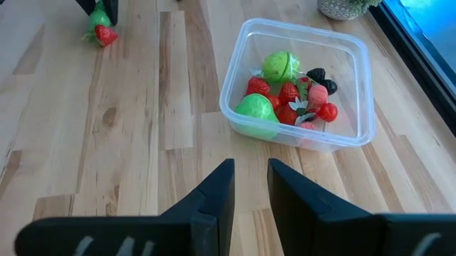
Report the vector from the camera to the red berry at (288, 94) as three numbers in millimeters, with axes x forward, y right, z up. (306, 77, 45)
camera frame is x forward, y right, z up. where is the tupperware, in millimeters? (348, 56, 136)
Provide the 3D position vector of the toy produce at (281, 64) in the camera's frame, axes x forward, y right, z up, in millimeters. (314, 68, 88)
